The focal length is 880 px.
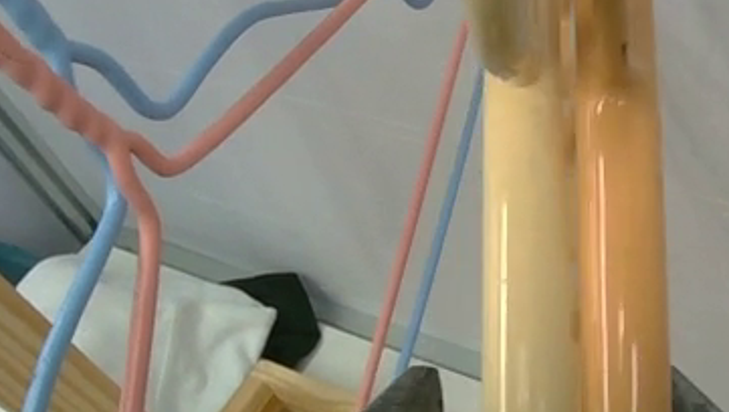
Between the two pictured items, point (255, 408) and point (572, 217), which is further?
point (255, 408)

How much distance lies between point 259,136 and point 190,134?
0.083 meters

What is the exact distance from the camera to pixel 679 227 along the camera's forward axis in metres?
0.459

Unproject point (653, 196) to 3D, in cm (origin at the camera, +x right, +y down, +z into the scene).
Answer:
(4.1, -0.2, 12.1)

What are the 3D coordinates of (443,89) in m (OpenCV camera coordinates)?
(0.045, -0.064, 0.494)

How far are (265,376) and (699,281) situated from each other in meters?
0.353

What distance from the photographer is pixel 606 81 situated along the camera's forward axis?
0.414 feet

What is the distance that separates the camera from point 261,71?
0.594 metres

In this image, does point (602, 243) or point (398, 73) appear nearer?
point (602, 243)

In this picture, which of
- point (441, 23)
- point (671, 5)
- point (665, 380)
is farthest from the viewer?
point (441, 23)

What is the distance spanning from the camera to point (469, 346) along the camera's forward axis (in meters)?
0.705

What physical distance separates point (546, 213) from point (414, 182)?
18.11 inches

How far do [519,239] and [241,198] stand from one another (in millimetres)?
645

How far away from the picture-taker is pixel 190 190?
796mm

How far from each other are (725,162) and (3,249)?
671 millimetres

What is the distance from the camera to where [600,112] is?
125 mm

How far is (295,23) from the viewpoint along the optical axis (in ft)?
1.760

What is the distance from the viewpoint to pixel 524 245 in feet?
0.392

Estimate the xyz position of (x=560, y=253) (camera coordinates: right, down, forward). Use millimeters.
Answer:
(27, 6, 119)

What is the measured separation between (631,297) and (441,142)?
1.373ft

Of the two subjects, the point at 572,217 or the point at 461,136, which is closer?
the point at 572,217

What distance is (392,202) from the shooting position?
0.620 meters

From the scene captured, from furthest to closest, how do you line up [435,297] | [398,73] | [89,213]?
[89,213]
[435,297]
[398,73]
